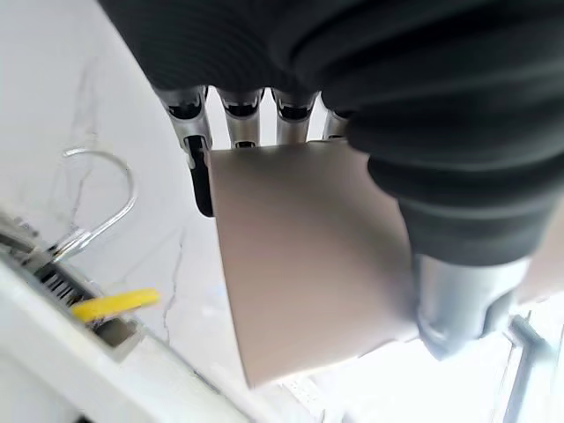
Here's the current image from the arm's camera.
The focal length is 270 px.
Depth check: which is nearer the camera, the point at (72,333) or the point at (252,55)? the point at (252,55)
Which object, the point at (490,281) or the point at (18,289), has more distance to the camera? the point at (18,289)
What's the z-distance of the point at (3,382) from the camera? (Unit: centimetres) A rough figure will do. 31 centimeters
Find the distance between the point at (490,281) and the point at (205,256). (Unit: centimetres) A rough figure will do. 95 centimeters
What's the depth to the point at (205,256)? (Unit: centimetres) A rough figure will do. 96 centimeters
